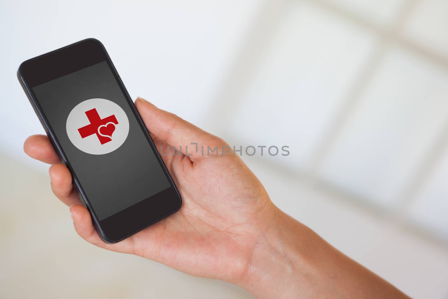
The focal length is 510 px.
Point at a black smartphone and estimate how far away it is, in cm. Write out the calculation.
Location: (99, 139)
Edges: (53, 51), (147, 225)
Apparent size = √((147 − 53)² + (225 − 51)²) = 198 px
True size ≈ 12.2 cm
Depth = focal length × true size ÷ apparent size = 510 × 12.2 ÷ 198 = 31.4 cm
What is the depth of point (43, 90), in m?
0.30
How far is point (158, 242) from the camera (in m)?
0.32
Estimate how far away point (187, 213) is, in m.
0.34
